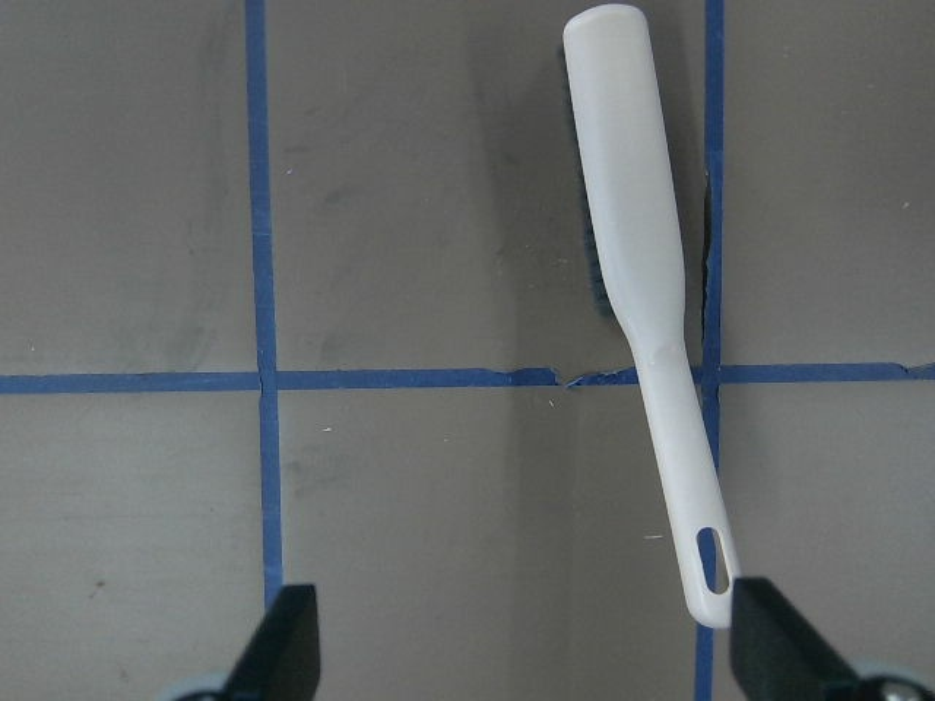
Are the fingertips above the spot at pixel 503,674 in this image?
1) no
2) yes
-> 2)
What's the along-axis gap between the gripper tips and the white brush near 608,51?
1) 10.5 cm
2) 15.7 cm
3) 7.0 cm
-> 2)
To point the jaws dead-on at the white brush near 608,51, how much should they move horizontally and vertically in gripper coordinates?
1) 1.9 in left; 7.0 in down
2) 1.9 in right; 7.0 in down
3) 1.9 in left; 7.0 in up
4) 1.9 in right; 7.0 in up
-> 4)
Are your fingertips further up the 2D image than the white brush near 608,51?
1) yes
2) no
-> 2)
